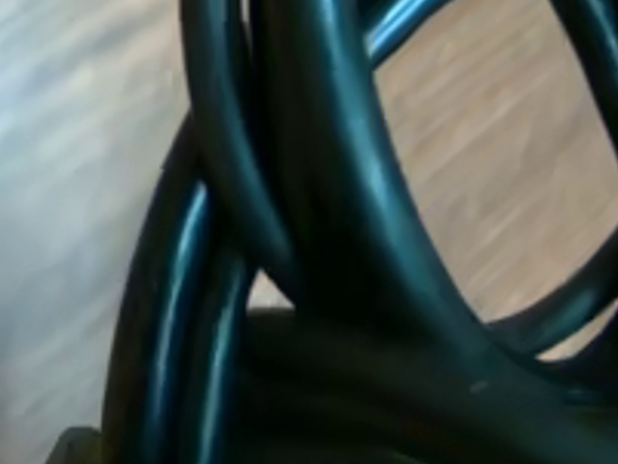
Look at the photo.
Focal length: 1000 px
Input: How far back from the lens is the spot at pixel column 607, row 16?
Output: It's 11.0 cm away.
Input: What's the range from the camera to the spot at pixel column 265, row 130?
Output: Its depth is about 8.6 cm.
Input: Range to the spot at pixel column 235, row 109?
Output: 8.5 cm, roughly.
